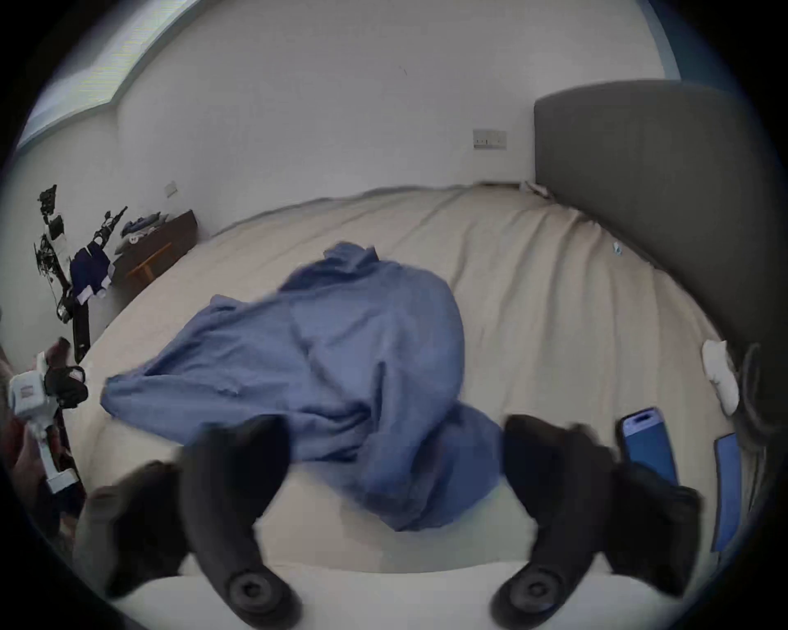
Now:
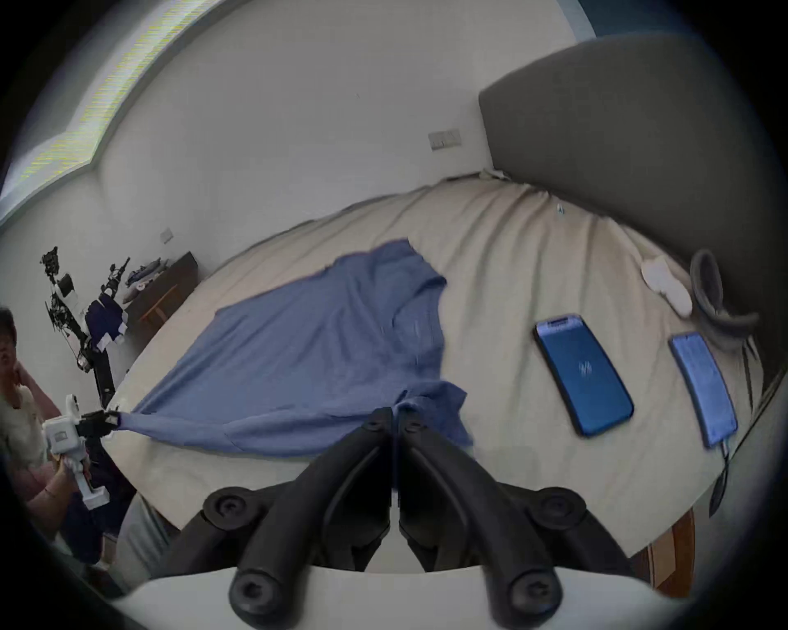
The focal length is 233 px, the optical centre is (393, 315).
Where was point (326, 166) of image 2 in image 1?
[355, 142]
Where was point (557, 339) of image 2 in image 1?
[639, 439]
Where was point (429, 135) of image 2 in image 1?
[473, 131]
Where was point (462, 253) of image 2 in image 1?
[522, 283]
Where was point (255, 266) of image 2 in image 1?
[253, 240]
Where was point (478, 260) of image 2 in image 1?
[545, 300]
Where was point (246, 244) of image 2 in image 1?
[251, 213]
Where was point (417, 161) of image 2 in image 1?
[455, 157]
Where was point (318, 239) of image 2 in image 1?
[331, 222]
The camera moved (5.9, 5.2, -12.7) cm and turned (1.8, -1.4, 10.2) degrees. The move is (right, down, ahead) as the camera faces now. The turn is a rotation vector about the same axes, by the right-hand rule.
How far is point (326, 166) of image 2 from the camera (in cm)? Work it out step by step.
In image 1: (355, 142)
Lens distortion: too large to triangulate
Depth ≈ 113.3 cm
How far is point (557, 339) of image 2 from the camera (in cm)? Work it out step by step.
In image 1: (639, 439)
Lens distortion: too large to triangulate
Depth ≈ 22.7 cm
